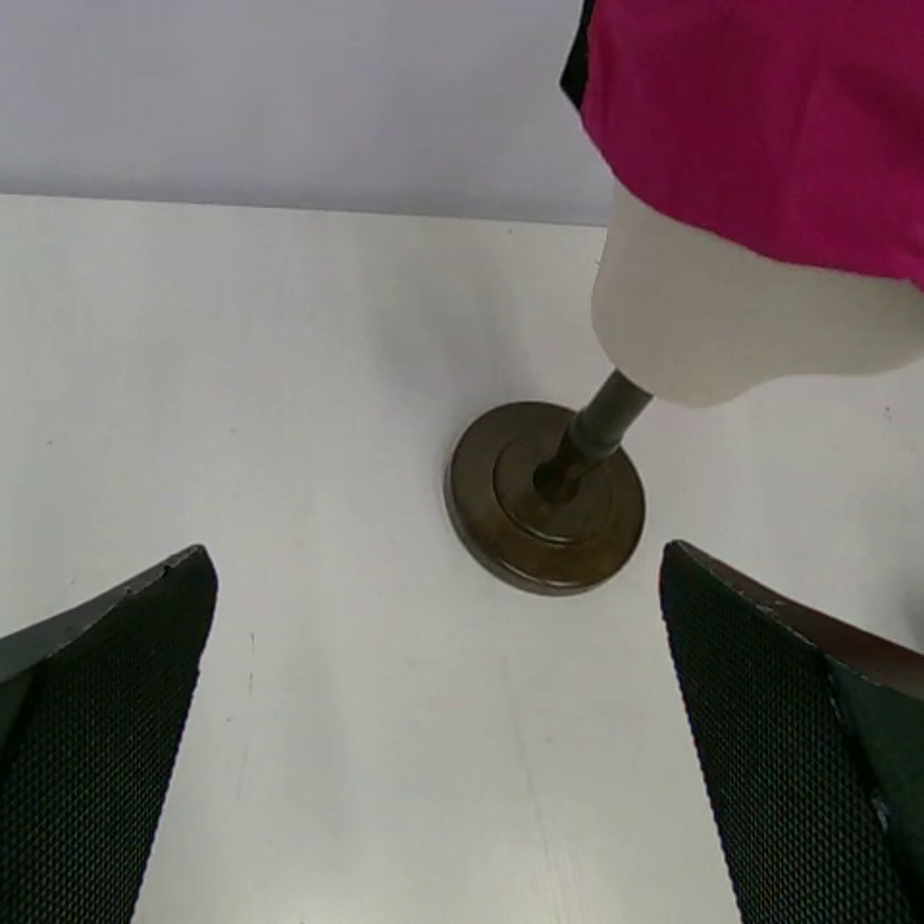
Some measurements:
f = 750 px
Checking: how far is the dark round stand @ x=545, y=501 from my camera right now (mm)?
Roughly 526 mm from the viewpoint.
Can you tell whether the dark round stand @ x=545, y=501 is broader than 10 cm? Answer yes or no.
Yes.
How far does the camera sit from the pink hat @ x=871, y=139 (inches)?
That's 8.0 in.
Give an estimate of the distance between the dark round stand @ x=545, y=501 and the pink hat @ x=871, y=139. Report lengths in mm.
Close to 345 mm.
